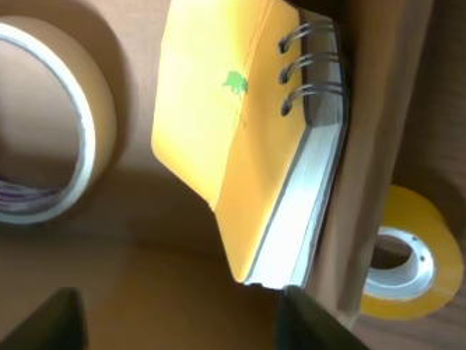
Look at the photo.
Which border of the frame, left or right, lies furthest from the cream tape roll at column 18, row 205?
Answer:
right
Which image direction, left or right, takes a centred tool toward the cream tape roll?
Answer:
left
